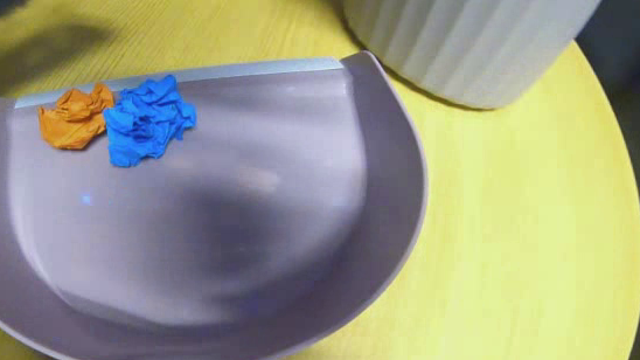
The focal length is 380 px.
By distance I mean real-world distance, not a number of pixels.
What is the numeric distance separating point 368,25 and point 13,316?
0.273m

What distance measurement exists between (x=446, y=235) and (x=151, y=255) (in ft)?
0.496

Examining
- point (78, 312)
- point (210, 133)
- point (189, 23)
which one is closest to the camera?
point (78, 312)

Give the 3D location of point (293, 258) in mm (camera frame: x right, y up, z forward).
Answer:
(-10, -38, 158)

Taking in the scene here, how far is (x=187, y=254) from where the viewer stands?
0.493 ft

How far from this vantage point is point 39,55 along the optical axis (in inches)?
8.02

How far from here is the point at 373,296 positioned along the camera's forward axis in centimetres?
12.1

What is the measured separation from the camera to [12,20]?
8.60 inches

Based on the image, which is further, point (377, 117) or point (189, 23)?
point (189, 23)

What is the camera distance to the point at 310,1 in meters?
0.283

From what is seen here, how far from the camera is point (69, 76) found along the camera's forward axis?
0.199 metres

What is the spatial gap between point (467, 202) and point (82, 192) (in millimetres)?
208

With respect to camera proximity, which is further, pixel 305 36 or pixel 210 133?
pixel 305 36

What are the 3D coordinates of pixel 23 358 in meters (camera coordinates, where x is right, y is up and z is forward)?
(-0.129, -0.100, 0.116)

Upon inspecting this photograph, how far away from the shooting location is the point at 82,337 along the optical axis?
0.354 feet

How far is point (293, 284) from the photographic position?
0.153 m

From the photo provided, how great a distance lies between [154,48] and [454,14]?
197 mm
